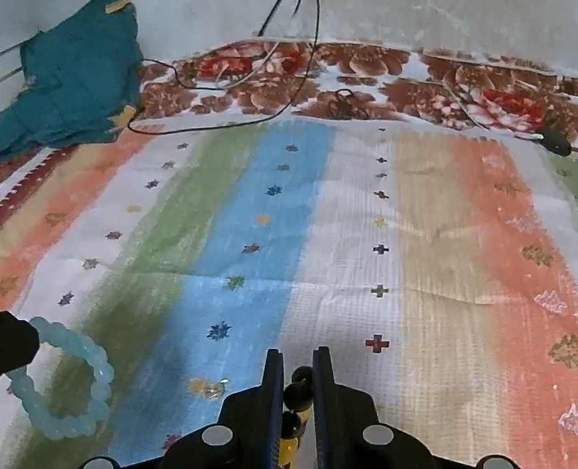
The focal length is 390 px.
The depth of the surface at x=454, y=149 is 58.8 cm.
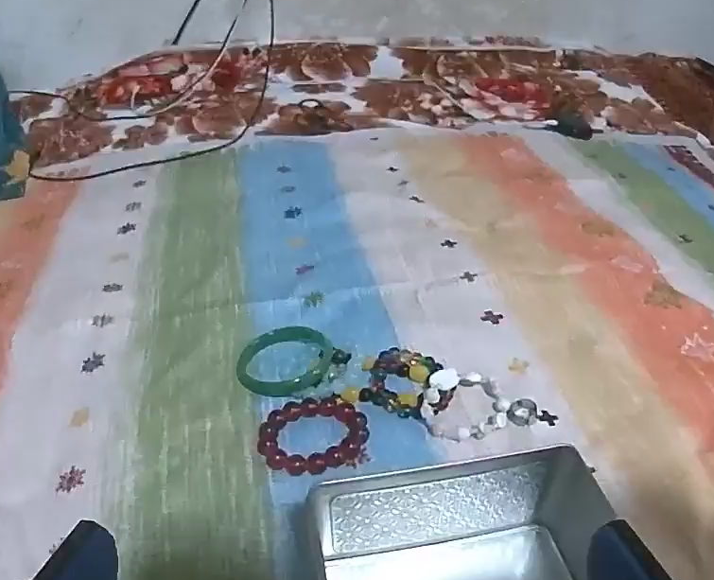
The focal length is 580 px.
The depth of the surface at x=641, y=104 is 101.4 cm.
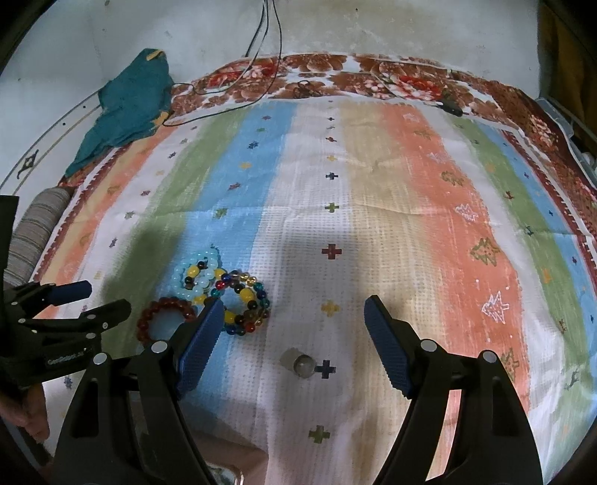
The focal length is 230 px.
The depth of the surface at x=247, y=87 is 60.7 cm.
